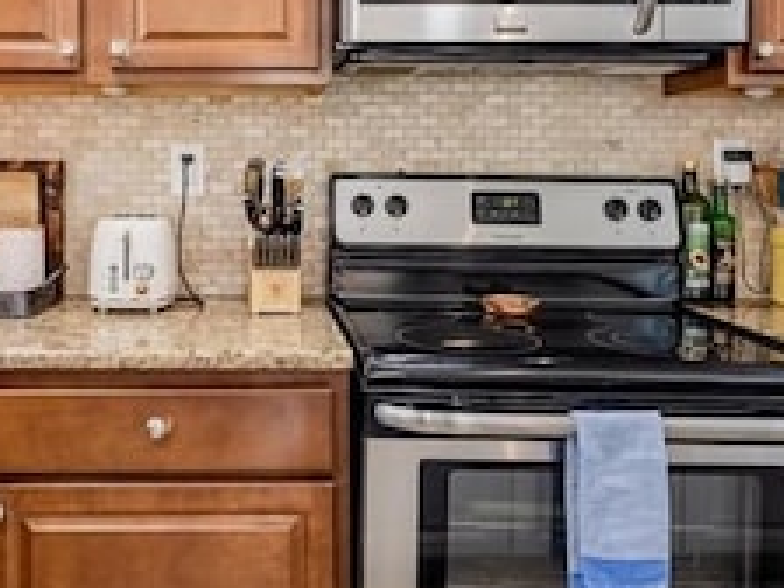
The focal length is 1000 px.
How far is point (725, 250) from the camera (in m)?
2.32
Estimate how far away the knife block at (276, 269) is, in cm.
204.3
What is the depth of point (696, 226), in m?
2.30
